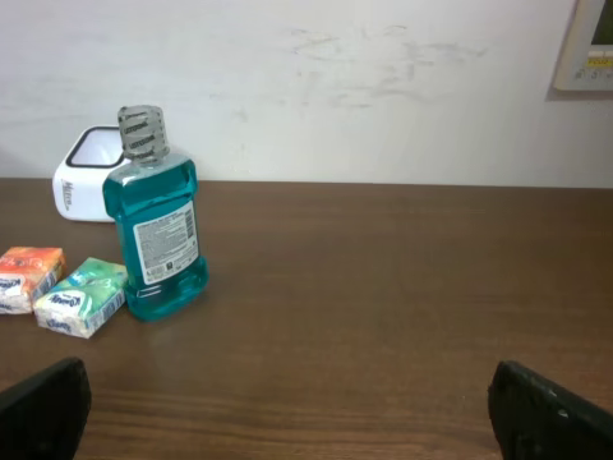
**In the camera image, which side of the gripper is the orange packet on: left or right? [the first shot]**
left

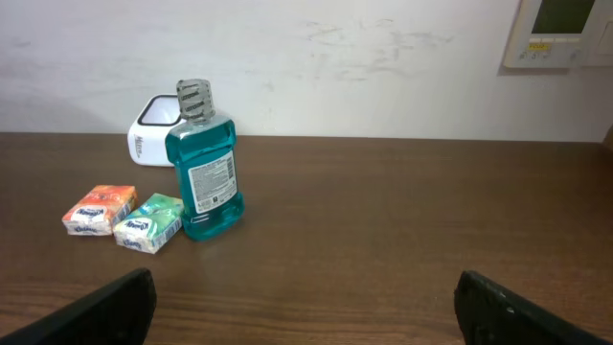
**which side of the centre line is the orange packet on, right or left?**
left

